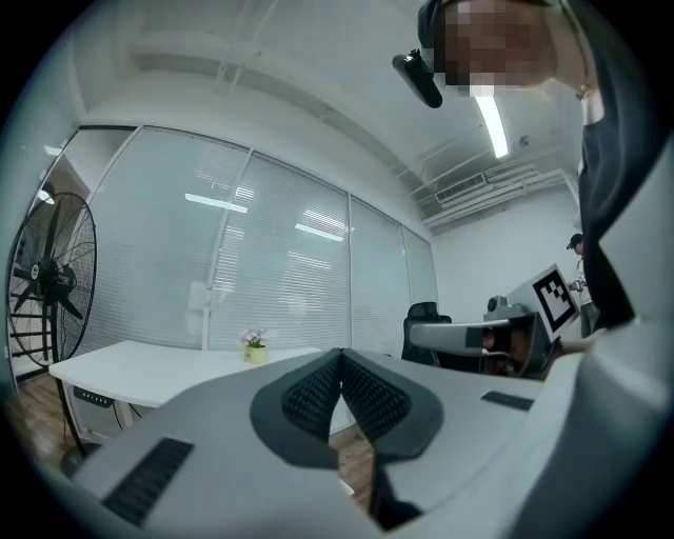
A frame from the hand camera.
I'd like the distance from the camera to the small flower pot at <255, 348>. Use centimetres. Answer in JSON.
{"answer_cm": 66.4}
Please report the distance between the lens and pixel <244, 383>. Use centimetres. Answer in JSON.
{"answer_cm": 6.2}
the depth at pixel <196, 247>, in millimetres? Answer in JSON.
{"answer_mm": 773}
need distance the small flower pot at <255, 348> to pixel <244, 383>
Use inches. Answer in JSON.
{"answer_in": 30.1}
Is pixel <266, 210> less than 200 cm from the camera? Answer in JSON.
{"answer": true}
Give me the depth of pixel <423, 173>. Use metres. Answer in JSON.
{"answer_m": 2.319}
